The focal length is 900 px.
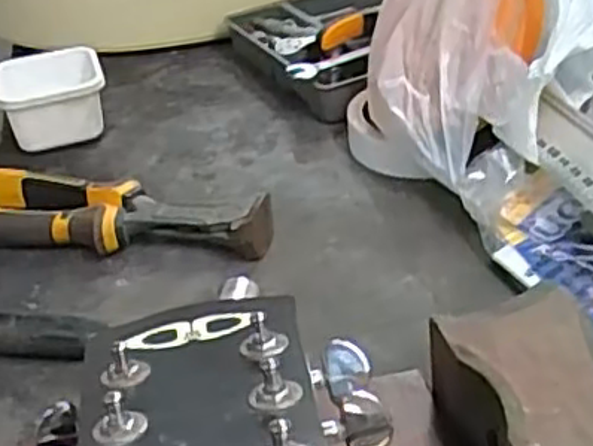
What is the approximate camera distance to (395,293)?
46.4cm

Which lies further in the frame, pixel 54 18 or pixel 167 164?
pixel 54 18

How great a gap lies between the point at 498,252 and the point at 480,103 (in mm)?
79

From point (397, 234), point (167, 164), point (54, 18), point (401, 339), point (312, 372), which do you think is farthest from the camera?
point (54, 18)

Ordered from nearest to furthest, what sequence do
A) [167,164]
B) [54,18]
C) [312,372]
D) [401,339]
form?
[312,372], [401,339], [167,164], [54,18]

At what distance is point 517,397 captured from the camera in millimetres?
310

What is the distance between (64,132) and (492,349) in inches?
15.19

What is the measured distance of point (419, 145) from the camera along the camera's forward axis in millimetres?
505

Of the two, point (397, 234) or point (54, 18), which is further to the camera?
point (54, 18)

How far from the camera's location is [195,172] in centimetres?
58.0

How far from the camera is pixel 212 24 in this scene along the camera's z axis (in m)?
0.792

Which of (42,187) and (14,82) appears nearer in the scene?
(42,187)

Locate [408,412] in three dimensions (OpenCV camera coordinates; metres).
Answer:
(0.045, 0.076, 0.363)

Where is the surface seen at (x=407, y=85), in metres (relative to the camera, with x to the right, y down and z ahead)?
(0.064, -0.079, 0.517)

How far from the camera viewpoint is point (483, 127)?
0.488 metres

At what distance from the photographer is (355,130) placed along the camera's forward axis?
0.573 meters

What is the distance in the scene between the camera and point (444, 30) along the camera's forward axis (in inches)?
19.55

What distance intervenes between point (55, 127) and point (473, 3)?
0.973ft

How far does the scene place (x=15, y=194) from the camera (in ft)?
1.838

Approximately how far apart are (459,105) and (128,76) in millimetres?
338

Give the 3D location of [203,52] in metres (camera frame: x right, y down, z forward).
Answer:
(-0.077, -0.140, 0.734)

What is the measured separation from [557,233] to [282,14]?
339 millimetres

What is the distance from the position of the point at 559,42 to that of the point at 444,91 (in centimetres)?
7.1
